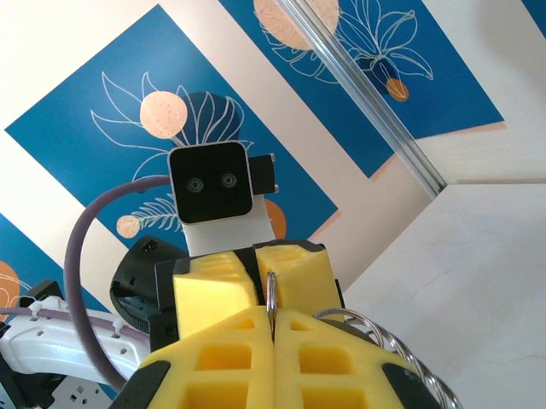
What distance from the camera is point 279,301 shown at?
9.6 centimetres

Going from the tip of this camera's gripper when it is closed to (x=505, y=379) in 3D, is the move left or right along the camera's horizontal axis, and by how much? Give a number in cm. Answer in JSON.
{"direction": "right", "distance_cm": 26.7}

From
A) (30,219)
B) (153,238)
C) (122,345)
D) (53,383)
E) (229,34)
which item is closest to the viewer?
(153,238)

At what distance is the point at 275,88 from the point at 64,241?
1.877 feet

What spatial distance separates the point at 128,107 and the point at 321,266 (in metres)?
0.72

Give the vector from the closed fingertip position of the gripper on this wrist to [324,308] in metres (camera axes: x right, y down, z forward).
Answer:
(0.016, 0.000, 0.014)

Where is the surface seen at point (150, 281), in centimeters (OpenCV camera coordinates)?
(-8.5, 5.5, 23.6)

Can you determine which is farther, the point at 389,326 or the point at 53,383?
the point at 389,326

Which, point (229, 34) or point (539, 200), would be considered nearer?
point (539, 200)

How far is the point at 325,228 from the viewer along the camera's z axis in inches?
32.12

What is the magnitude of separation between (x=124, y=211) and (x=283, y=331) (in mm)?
723

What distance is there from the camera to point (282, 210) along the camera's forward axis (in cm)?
79.2

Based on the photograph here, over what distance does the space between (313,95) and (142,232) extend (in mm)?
504

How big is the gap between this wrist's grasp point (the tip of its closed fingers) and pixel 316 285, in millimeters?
21

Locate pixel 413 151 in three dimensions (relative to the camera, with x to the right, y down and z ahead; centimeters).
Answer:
(35.4, -13.3, 83.2)

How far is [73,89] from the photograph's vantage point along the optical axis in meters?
0.69

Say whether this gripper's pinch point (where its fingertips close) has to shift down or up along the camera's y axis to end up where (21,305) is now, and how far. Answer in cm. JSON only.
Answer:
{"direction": "down", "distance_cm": 7.5}

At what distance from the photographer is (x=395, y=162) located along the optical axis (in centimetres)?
84.8

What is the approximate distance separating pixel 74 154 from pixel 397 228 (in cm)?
77.3

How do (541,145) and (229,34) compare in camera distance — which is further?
(229,34)

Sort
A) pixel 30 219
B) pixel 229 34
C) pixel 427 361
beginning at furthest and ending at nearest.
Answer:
pixel 229 34 → pixel 30 219 → pixel 427 361

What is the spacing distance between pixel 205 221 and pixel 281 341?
11.6 cm

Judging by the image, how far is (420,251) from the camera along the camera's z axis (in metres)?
0.68

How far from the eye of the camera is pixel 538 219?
525 millimetres

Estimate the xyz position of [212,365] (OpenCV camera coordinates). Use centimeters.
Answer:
(-1.3, 3.5, 7.1)

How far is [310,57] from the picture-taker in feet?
2.59

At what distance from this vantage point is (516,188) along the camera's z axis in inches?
24.40
